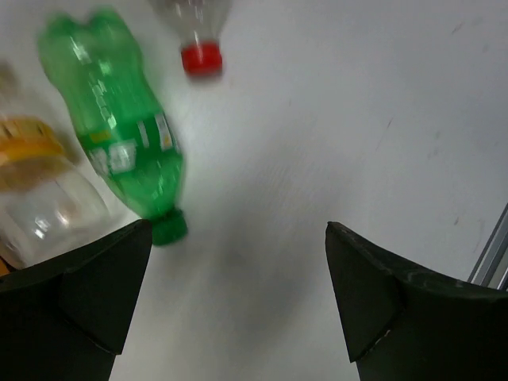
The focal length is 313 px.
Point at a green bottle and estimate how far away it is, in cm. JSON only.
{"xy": [112, 135], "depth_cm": 18.9}
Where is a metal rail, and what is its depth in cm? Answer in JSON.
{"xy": [494, 252], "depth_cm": 31.4}
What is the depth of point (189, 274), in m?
0.258
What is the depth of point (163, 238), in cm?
23.1
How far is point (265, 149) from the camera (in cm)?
26.5
